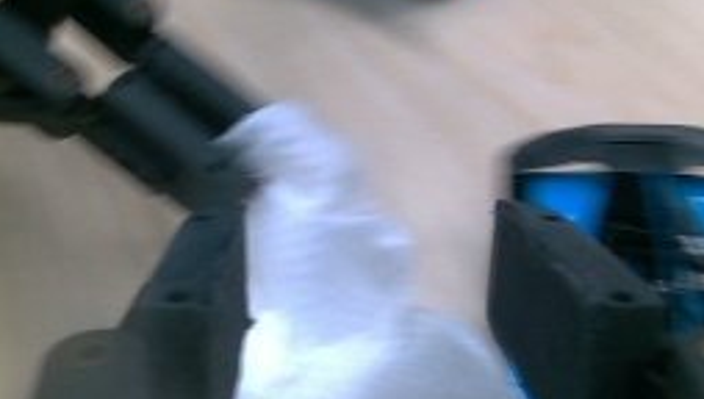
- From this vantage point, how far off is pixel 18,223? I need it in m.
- That's 0.20 metres.
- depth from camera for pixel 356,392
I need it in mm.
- Roughly 130 millimetres.
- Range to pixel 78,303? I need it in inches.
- Close to 7 inches.
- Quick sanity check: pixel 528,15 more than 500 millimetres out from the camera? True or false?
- false
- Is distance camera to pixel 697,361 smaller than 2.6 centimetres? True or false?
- false
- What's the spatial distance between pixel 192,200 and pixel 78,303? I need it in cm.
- ~7 centimetres
